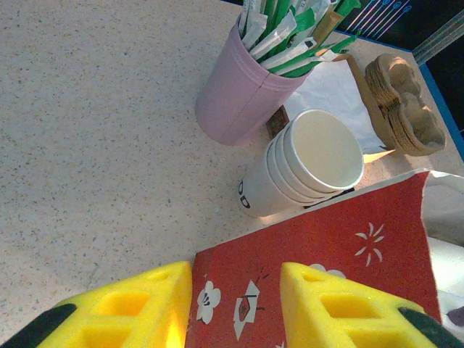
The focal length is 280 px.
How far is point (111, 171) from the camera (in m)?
0.34
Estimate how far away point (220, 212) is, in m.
0.38
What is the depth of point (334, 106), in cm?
50.8
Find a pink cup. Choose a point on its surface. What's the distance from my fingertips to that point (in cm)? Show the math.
Where the fingertips would meet: at (235, 277), depth ≈ 9.3 cm
Pink cup: at (241, 96), depth ≈ 33.0 cm
Ahead = object depth - fingertip depth = 33.0 - 9.3 = 23.7 cm
Right of the fingertips ≈ 0.9 cm
Down from the fingertips ≈ -12.5 cm
Straight-line distance = √(ahead² + right² + down²) = √(23.7² + 0.9² + (-12.5)²) = 26.8 cm
